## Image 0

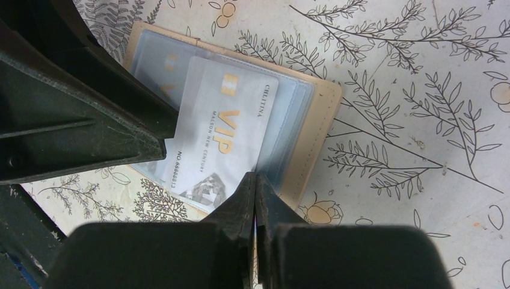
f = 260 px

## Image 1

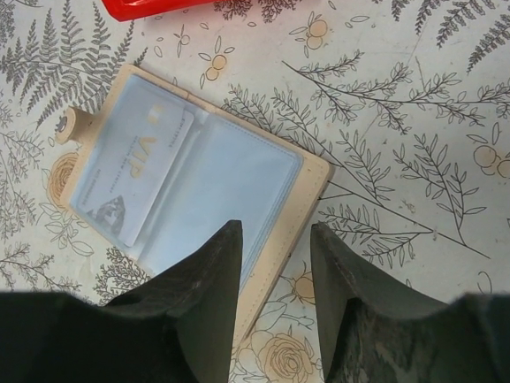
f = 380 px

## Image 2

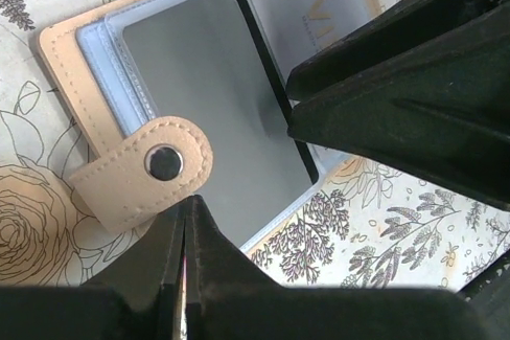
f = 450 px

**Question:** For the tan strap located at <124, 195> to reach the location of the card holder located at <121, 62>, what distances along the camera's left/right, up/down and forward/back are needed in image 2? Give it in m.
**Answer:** 0.004 m left, 0.040 m up, 0.017 m forward

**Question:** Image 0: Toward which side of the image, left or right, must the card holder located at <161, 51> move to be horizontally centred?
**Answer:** right

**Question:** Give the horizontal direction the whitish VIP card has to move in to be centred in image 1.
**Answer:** right

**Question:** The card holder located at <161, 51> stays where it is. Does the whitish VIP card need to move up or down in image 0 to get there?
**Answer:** up

